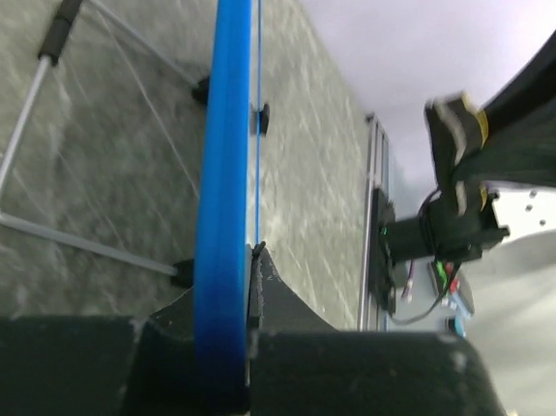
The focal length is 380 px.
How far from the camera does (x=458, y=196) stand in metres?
0.229

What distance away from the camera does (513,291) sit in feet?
3.400

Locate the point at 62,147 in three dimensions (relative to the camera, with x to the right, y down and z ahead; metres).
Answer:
(-0.112, -0.032, 0.192)

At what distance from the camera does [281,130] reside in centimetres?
40.4

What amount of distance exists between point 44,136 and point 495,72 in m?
0.689

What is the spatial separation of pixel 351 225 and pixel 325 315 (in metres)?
0.154

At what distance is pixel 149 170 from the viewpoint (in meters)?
0.237

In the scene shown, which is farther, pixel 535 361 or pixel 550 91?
pixel 535 361

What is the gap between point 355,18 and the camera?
2.035 feet

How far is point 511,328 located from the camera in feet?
3.429

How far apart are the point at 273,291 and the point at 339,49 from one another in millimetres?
635

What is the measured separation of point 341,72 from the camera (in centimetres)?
64.9

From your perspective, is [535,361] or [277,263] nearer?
[277,263]

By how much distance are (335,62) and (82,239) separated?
55.2 centimetres

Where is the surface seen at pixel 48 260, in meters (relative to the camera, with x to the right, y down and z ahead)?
(-0.107, 0.024, 0.172)

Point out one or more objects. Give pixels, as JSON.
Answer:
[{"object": "bent wire stand", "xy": [19, 129]}]

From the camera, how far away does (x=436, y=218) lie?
489 millimetres

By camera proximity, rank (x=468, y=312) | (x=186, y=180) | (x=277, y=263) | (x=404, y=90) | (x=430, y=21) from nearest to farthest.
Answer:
(x=186, y=180) → (x=277, y=263) → (x=430, y=21) → (x=404, y=90) → (x=468, y=312)
